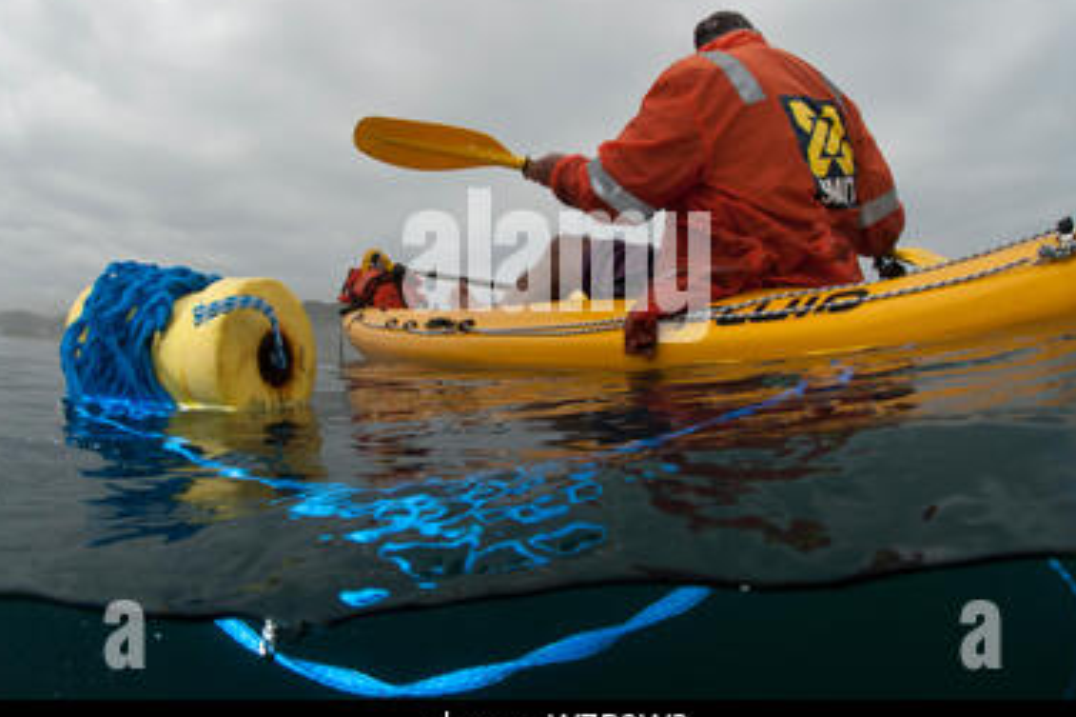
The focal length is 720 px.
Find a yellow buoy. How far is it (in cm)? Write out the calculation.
Position in the image: (232, 349)
Endpoints: (67, 324), (315, 355)
Span in the image = √((315 − 67)² + (355 − 324)²) = 250 px
True span ≈ 42.4 cm
Distance from the camera = focal length × true span ÷ span in the image = 720 × 42.4 ÷ 250 = 122.1 cm
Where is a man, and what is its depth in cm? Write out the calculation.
Position in the image: (743, 169)
Endpoints: (532, 161), (900, 204)
Span in the image = √((900 − 532)² + (204 − 161)²) = 371 px
True span ≈ 70.6 cm
Distance from the camera = focal length × true span ÷ span in the image = 720 × 70.6 ÷ 371 = 137.0 cm
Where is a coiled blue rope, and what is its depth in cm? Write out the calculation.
Position in the image: (124, 335)
Endpoints: (89, 398), (158, 267)
Span in the image = √((158 − 89)² + (398 − 267)²) = 148 px
True span ≈ 26.3 cm
Distance from the camera = focal length × true span ÷ span in the image = 720 × 26.3 ÷ 148 = 127.9 cm
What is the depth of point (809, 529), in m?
0.64
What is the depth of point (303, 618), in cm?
60.7
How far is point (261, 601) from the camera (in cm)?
61.5
